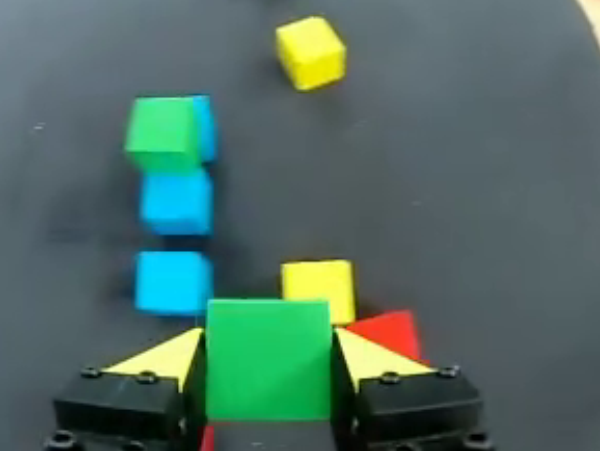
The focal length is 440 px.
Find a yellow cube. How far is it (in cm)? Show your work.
Pixel: (316, 285)
Endpoints: (283, 293), (353, 293)
Span in pixels = 353 - 283 = 70 px
True span ~ 3.4 cm
Distance = focal length * true span / span in pixels = 440 * 3.4 / 70 = 21.4 cm
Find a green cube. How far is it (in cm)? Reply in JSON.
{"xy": [270, 370], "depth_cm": 9.8}
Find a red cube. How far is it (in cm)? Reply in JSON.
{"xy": [389, 333], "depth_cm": 19.0}
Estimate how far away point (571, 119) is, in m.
0.263
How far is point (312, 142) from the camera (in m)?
0.268
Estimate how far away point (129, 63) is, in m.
0.304
